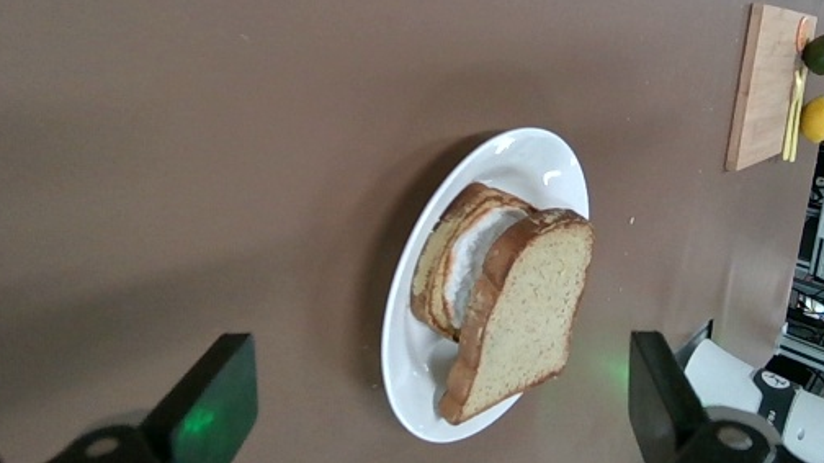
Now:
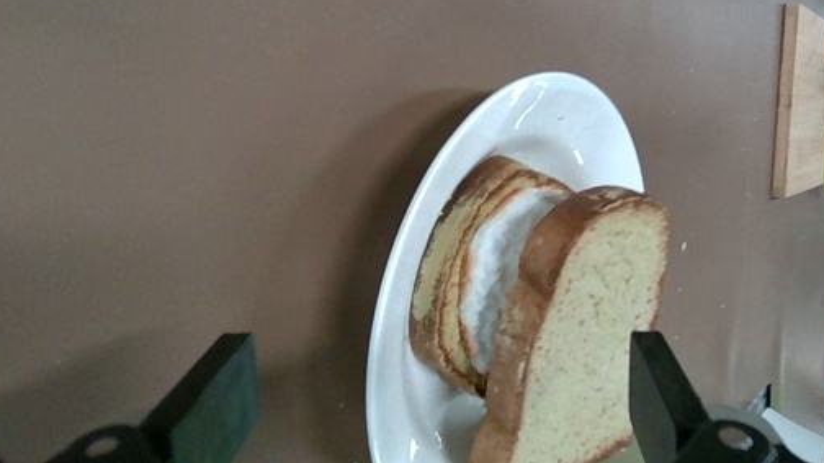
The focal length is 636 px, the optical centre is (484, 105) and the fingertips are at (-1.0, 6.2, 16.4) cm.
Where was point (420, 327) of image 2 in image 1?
[417, 300]
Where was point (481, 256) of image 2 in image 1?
[458, 256]
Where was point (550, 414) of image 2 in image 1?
[500, 357]
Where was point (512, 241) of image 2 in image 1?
[480, 246]
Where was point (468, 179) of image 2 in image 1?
[453, 202]
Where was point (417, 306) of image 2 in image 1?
[415, 286]
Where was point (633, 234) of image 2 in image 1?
[564, 243]
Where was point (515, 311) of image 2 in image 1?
[478, 295]
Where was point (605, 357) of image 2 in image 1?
[542, 320]
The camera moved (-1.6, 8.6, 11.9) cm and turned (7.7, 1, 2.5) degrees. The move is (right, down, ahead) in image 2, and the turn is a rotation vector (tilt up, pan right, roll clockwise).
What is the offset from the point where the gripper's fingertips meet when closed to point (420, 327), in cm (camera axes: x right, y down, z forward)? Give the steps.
In image 1: (417, 300)
Lens distortion: small
With the camera's turn undone = (417, 300) rotated by (-7.7, -1, -2.5) degrees = (413, 402)
Shift in y = 402 - 327 = 75 px
Pixels from centre = 402 - 105 = 297 px
Depth = (focal length × move down - pixels from centre × move ahead) / shift = (636 × 8.6 - 297 × 11.9) / 75 = (5469.6 - 3534.3) / 75 = 1935.3 / 75 = 25.8 cm
Right of the camera = (x - centre x) × depth / focal length = (420 - 484) × 25.8 / 636 = -2.6 cm
Down from the camera = (y - centre y) × depth / focal length = (327 - 105) × 25.8 / 636 = 9.0 cm
From the fingertips = (right, down, depth) - fingertips = (-2.6, 9.0, 25.8) - (-1.0, 6.2, 16.4) = (-1.6, 2.8, 9.4) cm
Between the fingers? no
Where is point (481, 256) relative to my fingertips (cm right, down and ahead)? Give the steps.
In image 1: (458, 256)
Lens distortion: small
With the camera's turn undone = (458, 256) rotated by (-7.7, -1, -2.5) degrees = (454, 351)
Shift in y = 351 - 256 = 95 px
Pixels from centre = 351 - 105 = 246 px
Depth = (focal length × move down - pixels from centre × move ahead) / shift = (636 × 8.6 - 246 × 11.9) / 95 = (5469.6 - 2927.4) / 95 = 2542.2 / 95 = 26.8 cm
Right of the camera = (x - centre x) × depth / focal length = (481 - 484) × 26.8 / 636 = -0.1 cm
Down from the camera = (y - centre y) × depth / focal length = (256 - 105) × 26.8 / 636 = 6.4 cm
From the fingertips = (right, down, depth) - fingertips = (-0.1, 6.4, 26.8) - (-1.0, 6.2, 16.4) = (0.9, 0.2, 10.4) cm
Between the fingers? no
